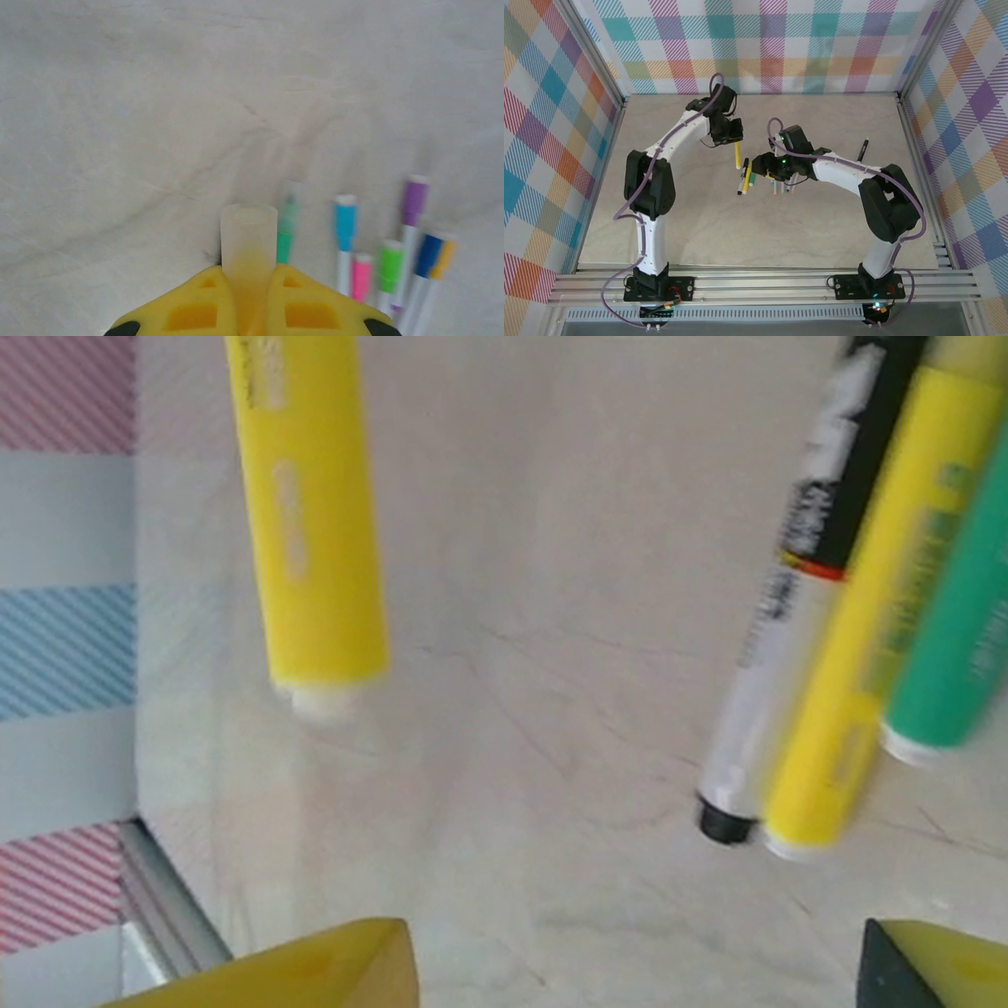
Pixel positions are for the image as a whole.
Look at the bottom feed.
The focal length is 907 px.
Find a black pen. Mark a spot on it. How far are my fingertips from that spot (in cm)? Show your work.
Where the fingertips would meet: at (638, 965), depth ≈ 9.3 cm
Black pen: at (855, 461), depth ≈ 16.2 cm
Ahead = object depth - fingertip depth = 16.2 - 9.3 = 6.9 cm
Right of the fingertips ≈ 4.0 cm
Down from the fingertips ≈ -6.4 cm
Total distance = √(ahead² + right² + down²) = √(6.9² + 4.0² + (-6.4)²) = 10.2 cm
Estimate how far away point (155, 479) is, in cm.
51.8
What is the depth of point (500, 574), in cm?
27.0
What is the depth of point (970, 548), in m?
0.149
